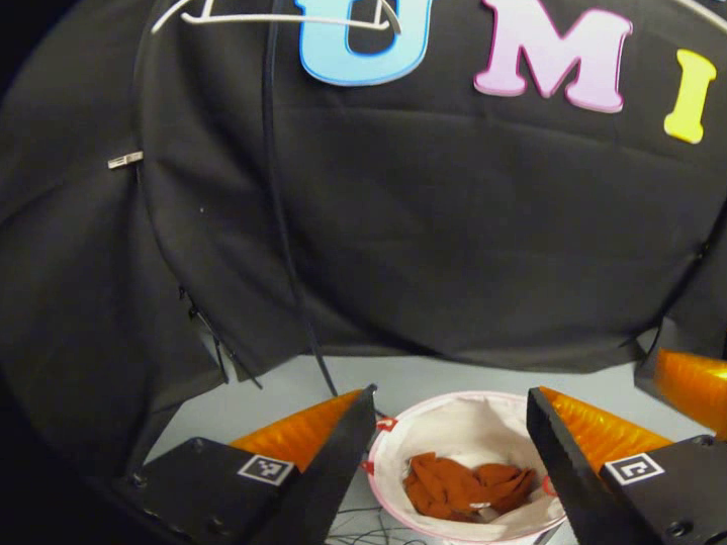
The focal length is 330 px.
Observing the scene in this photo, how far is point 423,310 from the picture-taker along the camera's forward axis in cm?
92.5

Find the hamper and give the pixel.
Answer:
(461, 419)

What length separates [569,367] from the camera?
3.087 ft

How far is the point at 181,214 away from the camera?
2.722 ft

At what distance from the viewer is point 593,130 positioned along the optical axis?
1.630ft

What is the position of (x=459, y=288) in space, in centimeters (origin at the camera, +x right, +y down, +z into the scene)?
(25.8, 5.2, 84.5)

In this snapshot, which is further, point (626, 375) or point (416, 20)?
point (626, 375)

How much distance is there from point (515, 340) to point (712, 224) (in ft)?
2.625

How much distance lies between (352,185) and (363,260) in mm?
231

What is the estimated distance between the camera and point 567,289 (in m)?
0.775

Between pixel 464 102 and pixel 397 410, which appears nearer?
pixel 464 102

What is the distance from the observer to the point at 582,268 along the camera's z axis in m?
0.720

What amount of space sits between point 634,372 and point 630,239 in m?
0.689

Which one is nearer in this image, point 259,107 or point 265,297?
point 259,107

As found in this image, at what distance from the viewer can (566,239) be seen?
0.678 m

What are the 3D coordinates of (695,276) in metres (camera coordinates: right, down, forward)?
(1.049, 0.048, 0.629)

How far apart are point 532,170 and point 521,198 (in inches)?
3.16

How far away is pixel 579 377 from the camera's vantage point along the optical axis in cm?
93.1
